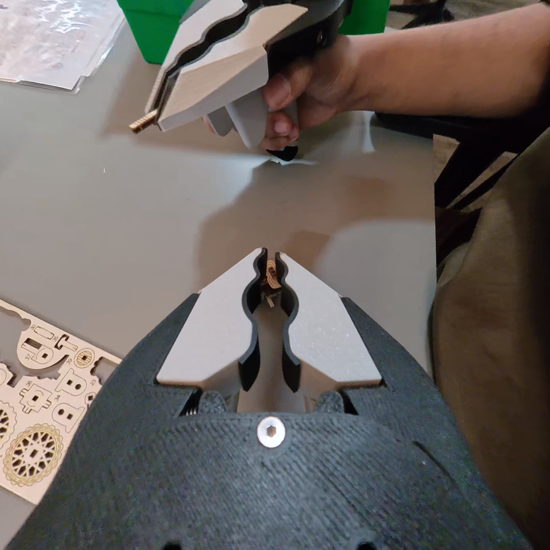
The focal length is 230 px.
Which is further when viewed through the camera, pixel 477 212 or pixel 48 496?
pixel 477 212

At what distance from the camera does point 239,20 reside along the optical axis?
5.19 inches

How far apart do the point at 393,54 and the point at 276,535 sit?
30.3 centimetres

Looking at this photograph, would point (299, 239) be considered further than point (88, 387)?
Yes

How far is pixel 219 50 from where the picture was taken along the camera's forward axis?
0.375ft

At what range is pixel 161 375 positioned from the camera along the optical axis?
0.214 ft

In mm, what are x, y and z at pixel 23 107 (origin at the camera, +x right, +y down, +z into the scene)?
(-274, -182, 252)

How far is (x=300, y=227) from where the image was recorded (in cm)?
23.2

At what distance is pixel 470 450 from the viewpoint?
17.2 cm

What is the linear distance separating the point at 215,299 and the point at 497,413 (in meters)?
0.215

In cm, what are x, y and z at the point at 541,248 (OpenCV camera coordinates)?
(17.8, -1.8, 15.4)

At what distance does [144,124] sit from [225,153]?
6.22 inches

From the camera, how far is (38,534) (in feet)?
0.132

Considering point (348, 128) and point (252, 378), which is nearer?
point (252, 378)

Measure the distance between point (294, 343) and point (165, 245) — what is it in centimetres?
18.1

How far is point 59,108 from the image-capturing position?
0.256 m

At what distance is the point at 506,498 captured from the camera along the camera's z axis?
0.510 ft
